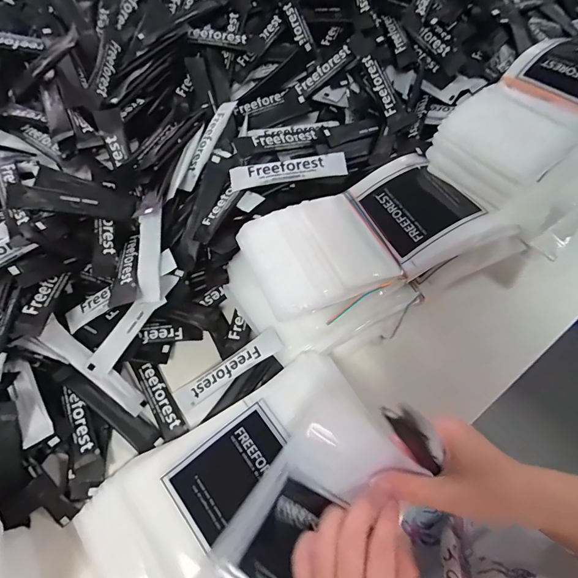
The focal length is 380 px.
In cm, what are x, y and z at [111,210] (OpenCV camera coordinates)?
(-18.0, -7.9, 38.0)

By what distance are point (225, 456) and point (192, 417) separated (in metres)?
0.055

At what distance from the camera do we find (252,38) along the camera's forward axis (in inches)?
18.25

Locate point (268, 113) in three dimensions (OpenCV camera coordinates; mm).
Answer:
(-27, -228, 490)

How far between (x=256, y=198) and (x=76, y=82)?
0.246 m

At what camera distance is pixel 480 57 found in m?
0.446

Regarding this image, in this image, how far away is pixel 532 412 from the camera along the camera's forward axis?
4.253 feet

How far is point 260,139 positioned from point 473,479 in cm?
36.4

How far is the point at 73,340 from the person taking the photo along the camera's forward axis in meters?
0.364

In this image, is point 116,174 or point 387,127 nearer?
point 116,174

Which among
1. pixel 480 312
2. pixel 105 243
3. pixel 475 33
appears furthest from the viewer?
pixel 480 312

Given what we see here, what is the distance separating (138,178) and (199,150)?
2.80 inches

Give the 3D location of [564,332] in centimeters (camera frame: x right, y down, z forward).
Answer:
(85.5, 13.6, 117.0)

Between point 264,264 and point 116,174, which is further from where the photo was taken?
point 116,174

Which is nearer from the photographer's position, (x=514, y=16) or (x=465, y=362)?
(x=514, y=16)

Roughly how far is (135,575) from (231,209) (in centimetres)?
33.2

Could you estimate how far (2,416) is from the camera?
30.7cm

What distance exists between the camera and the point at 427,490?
267 mm

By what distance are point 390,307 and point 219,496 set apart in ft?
0.782

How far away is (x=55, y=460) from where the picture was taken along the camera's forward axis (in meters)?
0.347

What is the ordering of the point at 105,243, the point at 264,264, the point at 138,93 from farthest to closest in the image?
1. the point at 138,93
2. the point at 105,243
3. the point at 264,264

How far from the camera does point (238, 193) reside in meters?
0.382

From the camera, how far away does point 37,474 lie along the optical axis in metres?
0.325
